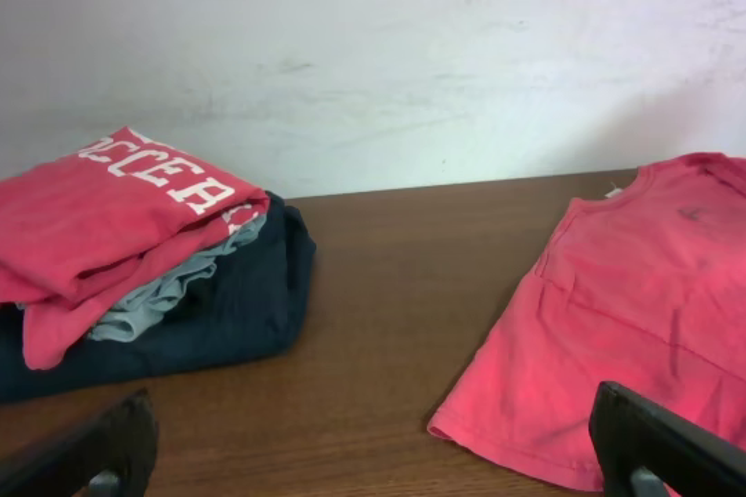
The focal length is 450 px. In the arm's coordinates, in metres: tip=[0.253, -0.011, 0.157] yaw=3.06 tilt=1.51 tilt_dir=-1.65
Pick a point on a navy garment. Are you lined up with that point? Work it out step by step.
Navy garment: at (232, 325)
Where the gripper would land if lowered vertically: below the picture
Error right in the picture ≈ -0.114 m
Error up in the picture ≈ 0.197 m
Picture right, in the arm's axes = (cos(yaw), sin(yaw)) = (cos(3.06), sin(3.06)) = (-0.997, 0.082)
Picture up, in the arm's axes = (-sin(yaw), cos(yaw)) = (-0.082, -0.997)
Move = error right × picture right + error up × picture up = -0.114 × (-0.997, 0.082) + 0.197 × (-0.082, -0.997) = (0.098, -0.206) m
Target = tip + move = (0.253, -0.011) + (0.098, -0.206) = (0.351, -0.217) m
Length of the move = √(0.098² + (-0.206)²) = 0.228 m
Lined up (within 0.02 m)? 0.228 ≥ 0.02, so no
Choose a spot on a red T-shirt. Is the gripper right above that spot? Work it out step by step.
Red T-shirt: at (662, 305)
Where the gripper would land if lowered vertically: below the picture
Error right in the picture ≈ 0.233 m
Error up in the picture ≈ 0.236 m
Picture right, in the arm's axes = (cos(yaw), sin(yaw)) = (cos(3.06), sin(3.06)) = (-0.997, 0.082)
Picture up, in the arm's axes = (-sin(yaw), cos(yaw)) = (-0.082, -0.997)
Move = error right × picture right + error up × picture up = 0.233 × (-0.997, 0.082) + 0.236 × (-0.082, -0.997) = (-0.252, -0.216) m
Target = tip + move = (0.253, -0.011) + (-0.252, -0.216) = (0.001, -0.227) m
Length of the move = √((-0.252)² + (-0.216)²) = 0.332 m
Lined up (within 0.02 m)? 0.332 ≥ 0.02, so no
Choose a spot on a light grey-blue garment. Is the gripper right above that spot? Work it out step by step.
Light grey-blue garment: at (134, 315)
Where the gripper would land if lowered vertically: below the picture
Error right in the picture ≈ -0.177 m
Error up in the picture ≈ 0.184 m
Picture right, in the arm's axes = (cos(yaw), sin(yaw)) = (cos(3.06), sin(3.06)) = (-0.997, 0.082)
Picture up, in the arm's axes = (-sin(yaw), cos(yaw)) = (-0.082, -0.997)
Move = error right × picture right + error up × picture up = -0.177 × (-0.997, 0.082) + 0.184 × (-0.082, -0.997) = (0.161, -0.198) m
Target = tip + move = (0.253, -0.011) + (0.161, -0.198) = (0.414, -0.209) m
Length of the move = √(0.161² + (-0.198)²) = 0.255 m
Lined up (within 0.02 m)? 0.255 ≥ 0.02, so no
